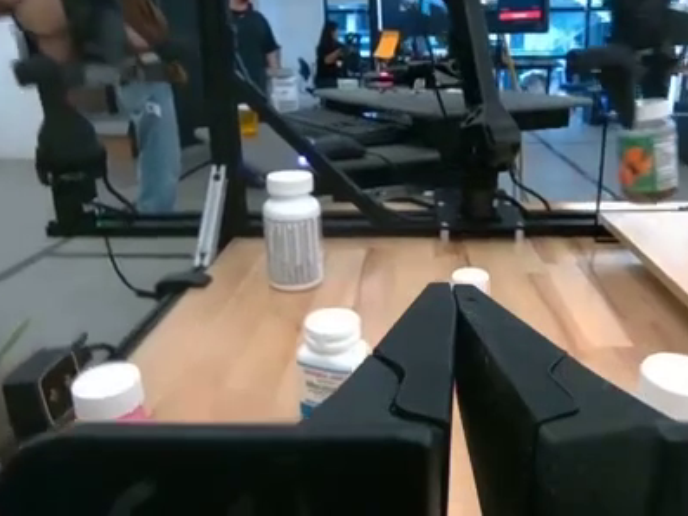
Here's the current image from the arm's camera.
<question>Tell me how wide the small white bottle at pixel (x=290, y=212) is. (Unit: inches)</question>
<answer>Just about 2.4 inches.</answer>
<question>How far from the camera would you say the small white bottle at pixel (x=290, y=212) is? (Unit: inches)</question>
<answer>Estimated at 24.3 inches.</answer>
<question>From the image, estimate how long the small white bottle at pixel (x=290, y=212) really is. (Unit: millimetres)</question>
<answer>It measures roughly 135 millimetres.</answer>
